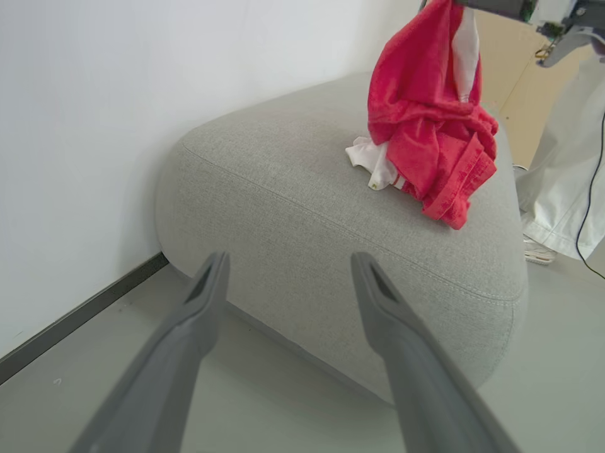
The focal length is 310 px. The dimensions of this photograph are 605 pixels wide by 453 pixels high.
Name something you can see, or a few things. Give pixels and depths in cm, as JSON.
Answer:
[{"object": "large grey fabric seat", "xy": [303, 202], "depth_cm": 38.8}]

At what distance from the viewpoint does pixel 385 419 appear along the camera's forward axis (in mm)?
526

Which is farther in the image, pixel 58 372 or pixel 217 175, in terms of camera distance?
pixel 58 372

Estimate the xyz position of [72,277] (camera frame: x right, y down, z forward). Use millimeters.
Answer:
(-364, 81, 476)

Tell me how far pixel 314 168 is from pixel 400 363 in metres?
0.359

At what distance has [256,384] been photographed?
0.536m

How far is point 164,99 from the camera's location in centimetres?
46.0

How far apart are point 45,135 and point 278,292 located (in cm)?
34.3

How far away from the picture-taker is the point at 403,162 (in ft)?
1.179

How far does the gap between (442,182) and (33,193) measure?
19.14 inches

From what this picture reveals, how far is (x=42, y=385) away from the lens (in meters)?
0.449

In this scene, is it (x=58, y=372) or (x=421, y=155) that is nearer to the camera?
(x=421, y=155)

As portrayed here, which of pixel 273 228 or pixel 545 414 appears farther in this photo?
pixel 545 414

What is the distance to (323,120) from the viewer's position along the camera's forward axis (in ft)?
1.711

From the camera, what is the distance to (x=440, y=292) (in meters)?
0.348

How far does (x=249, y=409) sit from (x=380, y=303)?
0.511m

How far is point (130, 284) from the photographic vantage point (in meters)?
0.608

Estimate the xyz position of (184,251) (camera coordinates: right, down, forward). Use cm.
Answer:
(-18.7, 4.0, 49.3)
